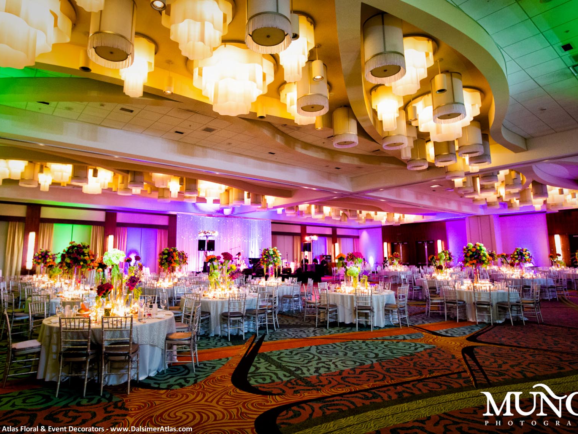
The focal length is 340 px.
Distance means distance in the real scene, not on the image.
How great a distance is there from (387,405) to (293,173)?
8.69 m

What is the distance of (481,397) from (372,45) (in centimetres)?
446

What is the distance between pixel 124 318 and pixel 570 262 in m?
23.3

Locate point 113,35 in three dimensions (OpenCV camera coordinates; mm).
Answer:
(-1793, -1854, 3525)

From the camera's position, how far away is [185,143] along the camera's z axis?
9.42 m

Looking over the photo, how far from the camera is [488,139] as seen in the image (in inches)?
321

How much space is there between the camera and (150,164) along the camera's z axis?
9.33m

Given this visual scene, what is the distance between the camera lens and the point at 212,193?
13970 millimetres

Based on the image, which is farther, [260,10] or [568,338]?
[568,338]

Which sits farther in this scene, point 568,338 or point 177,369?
point 568,338

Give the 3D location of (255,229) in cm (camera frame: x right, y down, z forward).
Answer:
(-228, 85, 2327)

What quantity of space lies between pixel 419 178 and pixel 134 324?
967 centimetres

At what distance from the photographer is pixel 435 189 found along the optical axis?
15883mm

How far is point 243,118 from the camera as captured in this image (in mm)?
7183

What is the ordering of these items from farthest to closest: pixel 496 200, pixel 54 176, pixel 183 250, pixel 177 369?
1. pixel 183 250
2. pixel 496 200
3. pixel 54 176
4. pixel 177 369

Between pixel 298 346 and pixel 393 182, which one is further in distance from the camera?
pixel 393 182

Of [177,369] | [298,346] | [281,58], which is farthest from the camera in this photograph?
[298,346]

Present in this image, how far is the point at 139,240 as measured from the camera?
19.6m

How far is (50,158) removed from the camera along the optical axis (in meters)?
9.77

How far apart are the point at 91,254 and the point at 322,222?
20.2 m

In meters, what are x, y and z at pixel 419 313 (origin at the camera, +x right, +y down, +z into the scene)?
(3.91, 2.90, 10.10)

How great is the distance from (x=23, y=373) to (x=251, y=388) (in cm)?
319

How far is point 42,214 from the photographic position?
16830 mm
